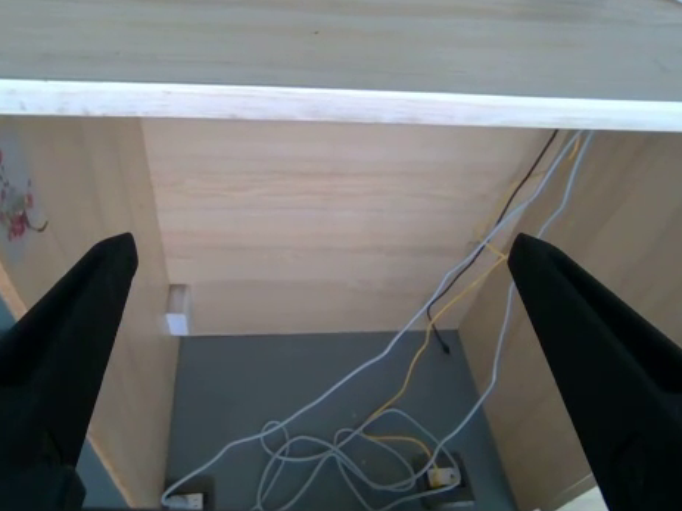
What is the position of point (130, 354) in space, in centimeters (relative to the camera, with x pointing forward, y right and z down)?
(70.3, -31.1, 14.7)

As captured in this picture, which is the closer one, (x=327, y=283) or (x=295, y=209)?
(x=295, y=209)

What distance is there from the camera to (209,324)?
3.956ft

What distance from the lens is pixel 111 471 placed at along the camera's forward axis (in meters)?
0.630

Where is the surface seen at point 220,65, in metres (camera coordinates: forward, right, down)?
(0.233, -0.057, -0.090)

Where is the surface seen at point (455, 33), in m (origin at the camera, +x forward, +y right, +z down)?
(0.313, 0.070, -0.136)

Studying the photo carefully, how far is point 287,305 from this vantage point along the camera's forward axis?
47.04 inches

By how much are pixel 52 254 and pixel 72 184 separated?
0.090 meters

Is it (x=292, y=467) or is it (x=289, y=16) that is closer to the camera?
(x=289, y=16)

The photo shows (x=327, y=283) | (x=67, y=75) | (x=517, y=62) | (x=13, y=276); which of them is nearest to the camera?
(x=67, y=75)

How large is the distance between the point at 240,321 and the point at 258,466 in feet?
1.119

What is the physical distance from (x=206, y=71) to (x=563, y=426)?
3.190ft

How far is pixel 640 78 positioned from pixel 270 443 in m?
1.017

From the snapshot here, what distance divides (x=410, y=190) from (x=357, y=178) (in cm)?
11.4

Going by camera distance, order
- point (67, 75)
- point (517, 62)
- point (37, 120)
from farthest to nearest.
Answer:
point (37, 120) → point (517, 62) → point (67, 75)

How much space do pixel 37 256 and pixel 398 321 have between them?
40.22 inches

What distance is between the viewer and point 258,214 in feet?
3.192

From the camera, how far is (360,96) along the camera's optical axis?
8.95 inches

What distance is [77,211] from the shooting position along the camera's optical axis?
48.2 centimetres

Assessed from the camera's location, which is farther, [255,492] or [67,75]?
[255,492]

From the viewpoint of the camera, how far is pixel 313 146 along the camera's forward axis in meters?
0.880

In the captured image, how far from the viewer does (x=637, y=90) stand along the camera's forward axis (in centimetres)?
26.6

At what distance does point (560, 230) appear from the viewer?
3.187 ft
